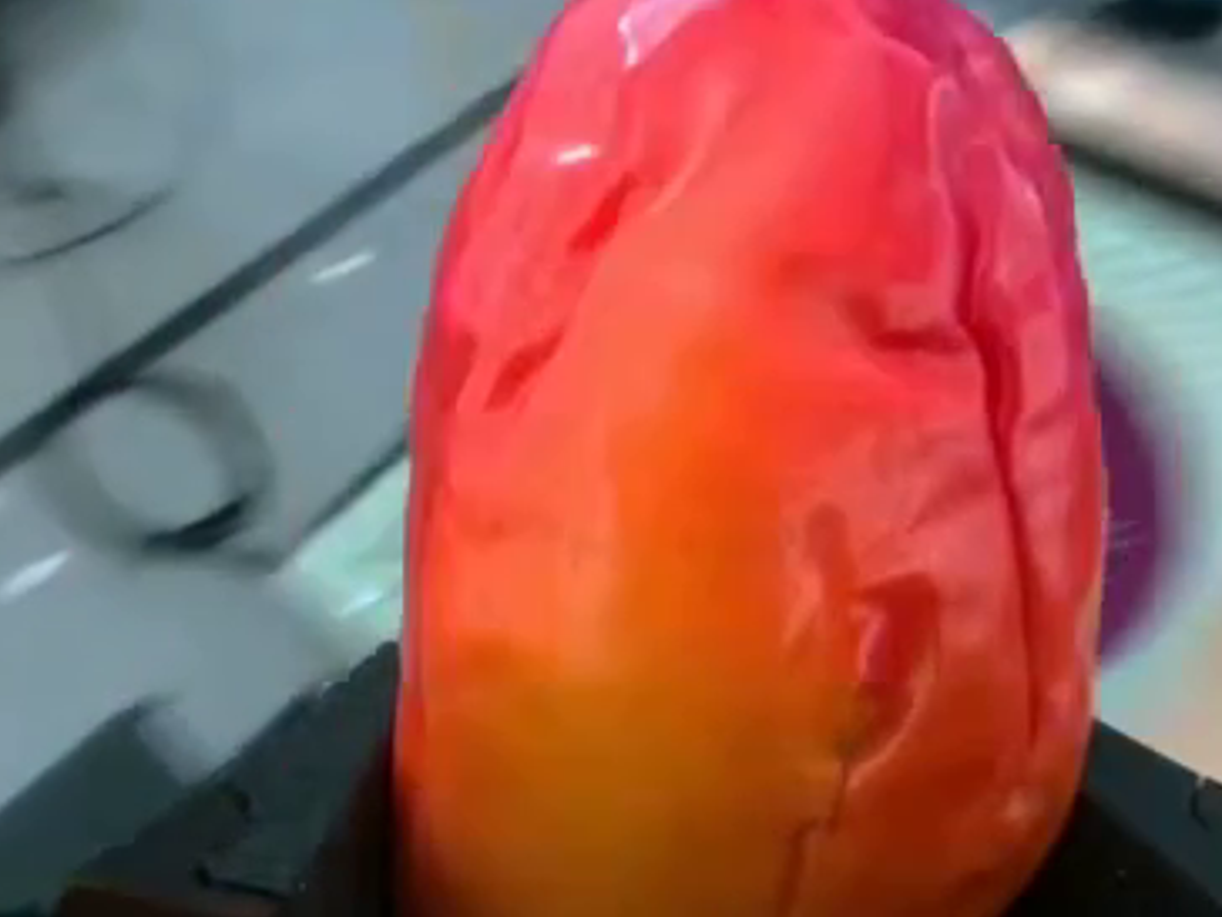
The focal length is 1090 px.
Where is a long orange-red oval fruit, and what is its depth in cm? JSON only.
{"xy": [753, 508], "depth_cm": 6.3}
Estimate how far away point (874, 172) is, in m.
0.06
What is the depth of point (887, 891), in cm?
6.8
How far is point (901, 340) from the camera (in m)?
0.06
